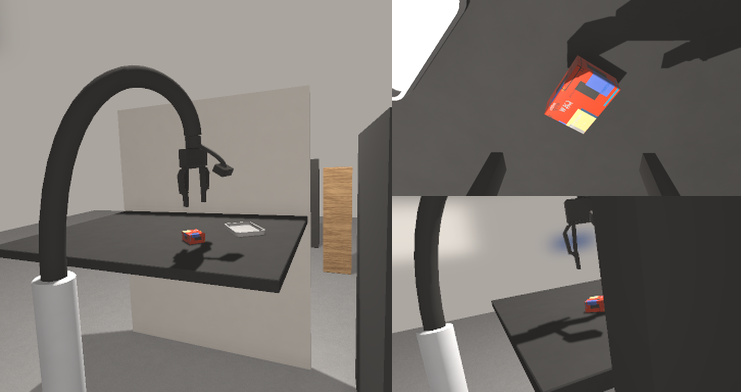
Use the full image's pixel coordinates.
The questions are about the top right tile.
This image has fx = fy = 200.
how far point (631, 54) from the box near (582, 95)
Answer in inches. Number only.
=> 2.8
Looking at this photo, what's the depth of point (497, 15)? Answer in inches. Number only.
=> 8.1
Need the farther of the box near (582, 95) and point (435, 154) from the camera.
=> point (435, 154)
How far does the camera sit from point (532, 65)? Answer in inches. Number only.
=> 9.1
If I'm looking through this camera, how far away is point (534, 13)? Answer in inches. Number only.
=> 8.0
